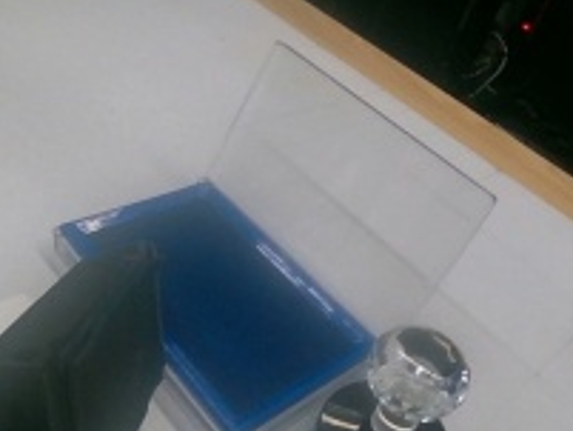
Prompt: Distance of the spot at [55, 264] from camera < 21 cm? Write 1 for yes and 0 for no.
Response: 0

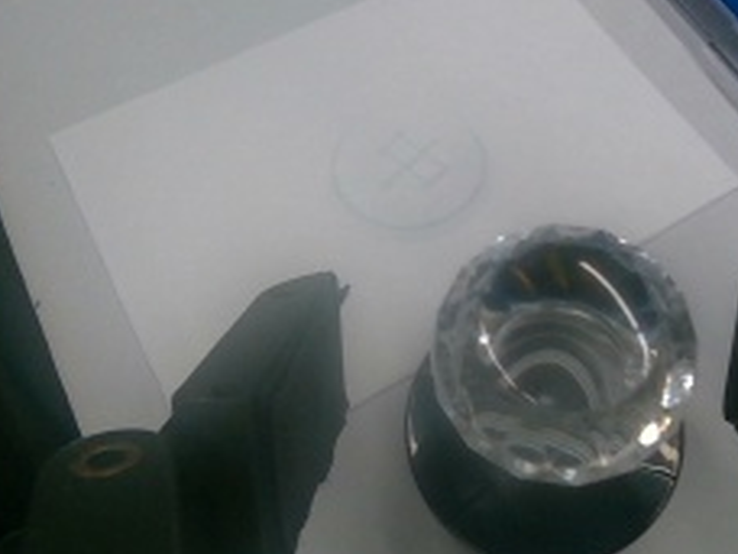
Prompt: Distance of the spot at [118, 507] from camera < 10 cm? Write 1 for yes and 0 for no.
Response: 1

